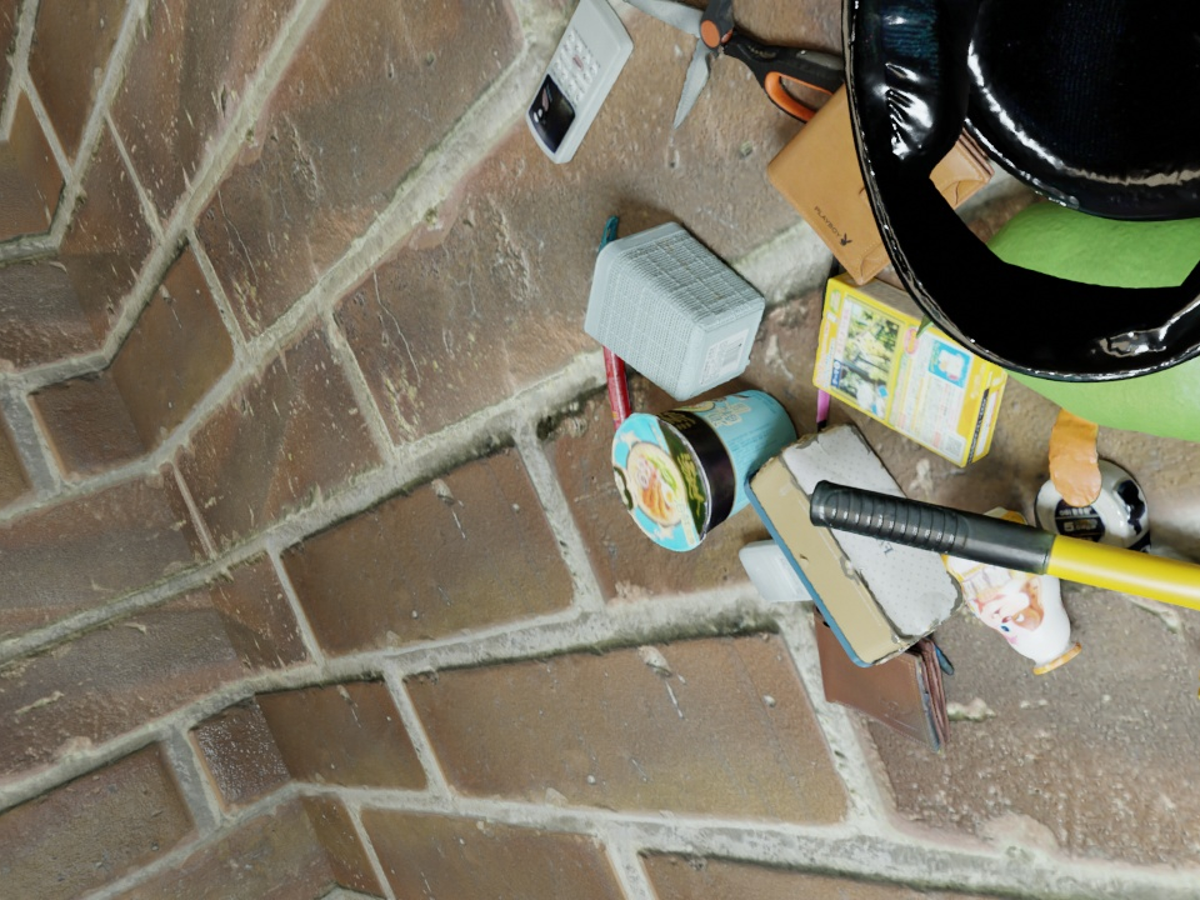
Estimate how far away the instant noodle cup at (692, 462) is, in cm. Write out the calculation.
Edges: (612, 440), (796, 440)
Real size ≈ 14.5 cm
Apparent size = 796 - 612 = 184 px
Focal length ≈ 1150 px
Depth = focal length · real size / apparent size = 1150 · 14.5 / 184 = 90.6 cm
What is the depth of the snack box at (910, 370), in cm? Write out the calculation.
Edges: (820, 318), (997, 415)
Real size ≈ 13.8 cm
Apparent size = √((997 - 820)² + (415 - 318)²) = 202 px
Depth = focal length · real size / apparent size = 1150 · 13.8 / 202 = 78.6 cm
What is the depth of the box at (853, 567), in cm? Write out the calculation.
Edges: (790, 445), (917, 641)
Real size ≈ 17.2 cm
Apparent size = √((917 - 790)² + (641 - 445)²) = 234 px
Depth = focal length · real size / apparent size = 1150 · 17.2 / 234 = 84.5 cm
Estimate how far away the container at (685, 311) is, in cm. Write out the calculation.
Edges: (599, 251), (747, 365)
Real size ≈ 14.8 cm
Apparent size = √((747 - 599)² + (365 - 251)²) = 187 px
Depth = focal length · real size / apparent size = 1150 · 14.8 / 187 = 91.0 cm
